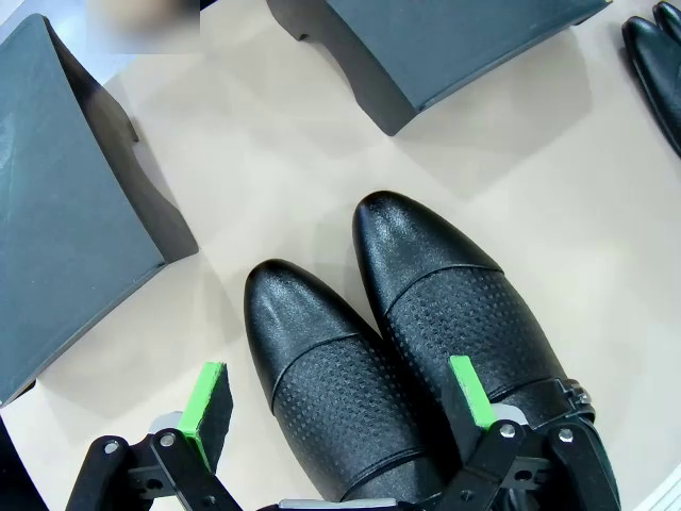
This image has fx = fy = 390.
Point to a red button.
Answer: I can't find the red button in this picture.
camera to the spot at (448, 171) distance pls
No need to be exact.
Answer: About 10 inches.
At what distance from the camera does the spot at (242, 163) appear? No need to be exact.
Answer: Maybe 11 inches.
